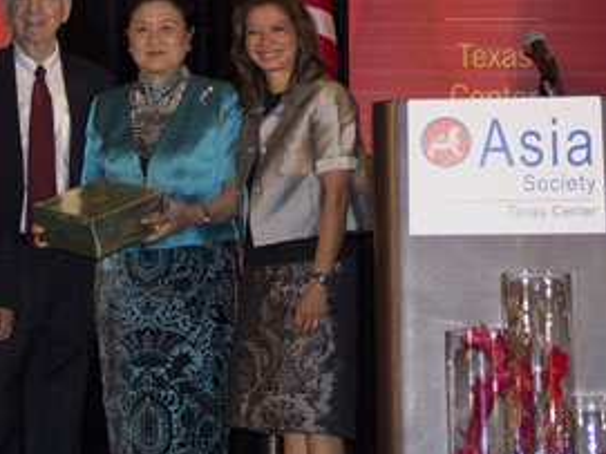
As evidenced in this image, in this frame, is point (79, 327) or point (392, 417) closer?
point (392, 417)

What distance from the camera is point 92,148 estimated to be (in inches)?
168

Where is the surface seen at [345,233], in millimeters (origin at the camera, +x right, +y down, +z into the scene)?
(113, 18, 4059)

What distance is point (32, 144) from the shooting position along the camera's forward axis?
4296 mm

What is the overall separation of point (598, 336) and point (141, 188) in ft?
4.20

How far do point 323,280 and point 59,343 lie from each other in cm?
84

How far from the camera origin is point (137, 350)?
4.15m

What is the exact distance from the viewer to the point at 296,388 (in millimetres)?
3974

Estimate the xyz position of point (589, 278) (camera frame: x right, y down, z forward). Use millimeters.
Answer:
(617, 110, 3305)

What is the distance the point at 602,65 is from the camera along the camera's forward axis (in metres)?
4.89

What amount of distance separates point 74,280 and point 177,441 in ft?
1.82

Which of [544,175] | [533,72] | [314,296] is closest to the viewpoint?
[544,175]

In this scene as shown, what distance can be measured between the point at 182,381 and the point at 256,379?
0.23 meters

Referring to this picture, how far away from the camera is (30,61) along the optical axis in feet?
14.4

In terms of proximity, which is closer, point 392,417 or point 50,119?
point 392,417

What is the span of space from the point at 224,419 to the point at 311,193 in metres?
0.68

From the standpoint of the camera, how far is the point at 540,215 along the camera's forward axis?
10.9 ft

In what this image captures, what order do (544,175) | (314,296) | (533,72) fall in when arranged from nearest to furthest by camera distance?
(544,175), (314,296), (533,72)

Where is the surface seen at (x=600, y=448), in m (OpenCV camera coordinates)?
(0.59, 0.44, 3.05)

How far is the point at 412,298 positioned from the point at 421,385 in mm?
192

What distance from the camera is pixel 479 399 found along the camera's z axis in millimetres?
3116

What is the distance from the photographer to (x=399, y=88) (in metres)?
4.94
